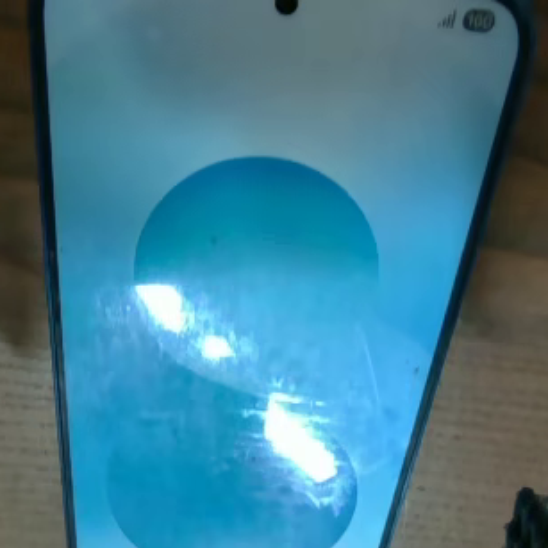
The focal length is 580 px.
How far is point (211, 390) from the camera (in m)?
0.115
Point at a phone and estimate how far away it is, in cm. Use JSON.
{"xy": [275, 131], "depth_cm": 9.2}
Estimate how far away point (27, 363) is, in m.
0.121
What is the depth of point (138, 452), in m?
0.123
